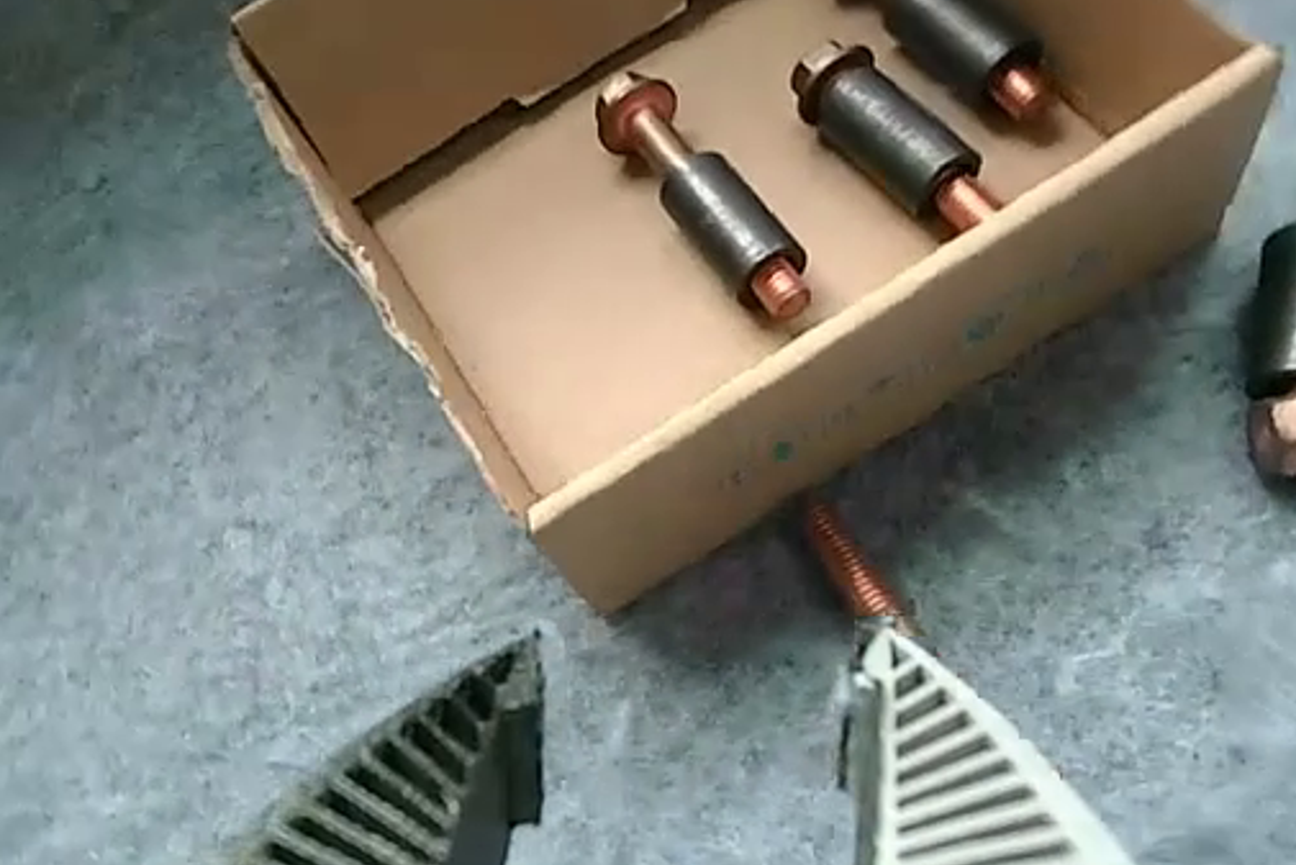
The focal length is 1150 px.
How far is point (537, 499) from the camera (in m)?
0.252
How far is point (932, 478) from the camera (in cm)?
23.4
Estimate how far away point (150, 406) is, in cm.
29.4
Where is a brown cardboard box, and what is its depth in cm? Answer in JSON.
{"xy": [422, 75], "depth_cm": 28.1}
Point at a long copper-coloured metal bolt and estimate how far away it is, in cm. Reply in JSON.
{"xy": [707, 198], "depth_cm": 25.3}
